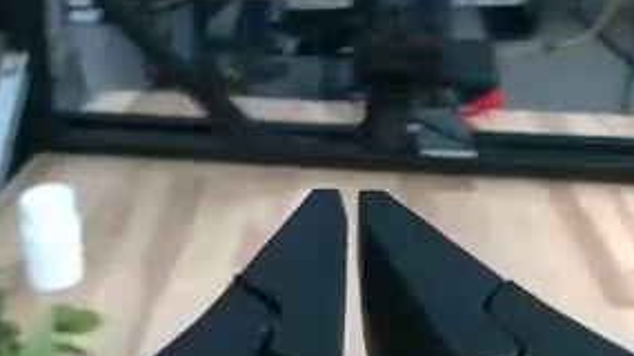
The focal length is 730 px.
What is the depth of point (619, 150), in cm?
75.1
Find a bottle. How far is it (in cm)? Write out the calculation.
Pixel: (50, 221)
Edges: (47, 185), (55, 290)
Apparent size = sqrt((55 - 47)**2 + (290 - 185)**2) = 105 px
Physical size ~ 7.8 cm
Depth = focal length * physical size / apparent size = 730 * 7.8 / 105 = 54.2 cm
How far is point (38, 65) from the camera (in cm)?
70.4
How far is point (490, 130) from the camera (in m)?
0.787
